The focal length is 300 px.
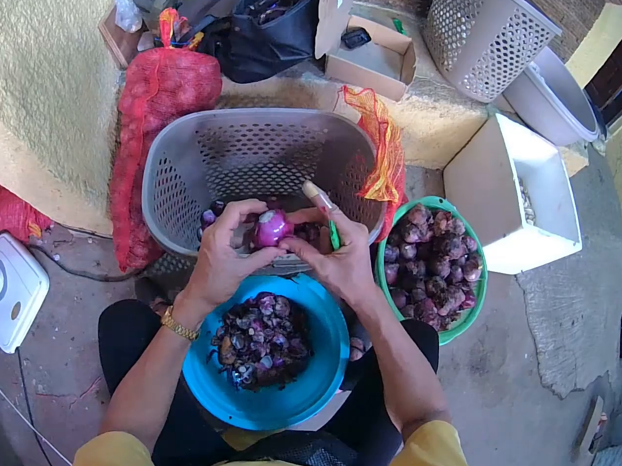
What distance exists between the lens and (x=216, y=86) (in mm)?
616

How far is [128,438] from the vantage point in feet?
0.800

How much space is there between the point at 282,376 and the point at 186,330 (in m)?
0.553

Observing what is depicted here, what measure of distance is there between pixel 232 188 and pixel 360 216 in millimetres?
395

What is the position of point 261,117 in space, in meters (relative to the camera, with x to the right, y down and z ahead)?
(-0.097, -0.246, 0.608)

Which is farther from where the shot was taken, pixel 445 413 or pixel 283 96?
pixel 283 96

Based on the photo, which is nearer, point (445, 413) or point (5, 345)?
point (445, 413)

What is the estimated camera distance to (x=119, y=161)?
23.30 inches

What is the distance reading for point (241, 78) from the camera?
0.661 meters

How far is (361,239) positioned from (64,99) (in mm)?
599

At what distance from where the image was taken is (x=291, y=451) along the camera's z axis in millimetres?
352

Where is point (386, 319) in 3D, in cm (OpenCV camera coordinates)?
(9.7, 10.6, 36.3)

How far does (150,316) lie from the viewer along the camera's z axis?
411 millimetres

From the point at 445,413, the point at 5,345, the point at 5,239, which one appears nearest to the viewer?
the point at 445,413

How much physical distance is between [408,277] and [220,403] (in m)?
0.535

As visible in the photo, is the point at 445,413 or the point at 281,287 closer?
the point at 445,413

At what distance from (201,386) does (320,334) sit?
33.4 cm

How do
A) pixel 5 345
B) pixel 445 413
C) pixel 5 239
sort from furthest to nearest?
pixel 5 239 > pixel 5 345 > pixel 445 413

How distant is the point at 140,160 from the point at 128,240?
21.3 cm

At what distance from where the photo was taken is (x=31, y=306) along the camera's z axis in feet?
2.163

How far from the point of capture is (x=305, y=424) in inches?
22.64

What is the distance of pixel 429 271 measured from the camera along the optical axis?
65.3 centimetres

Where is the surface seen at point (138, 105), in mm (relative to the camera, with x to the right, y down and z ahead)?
(-356, -281, 531)
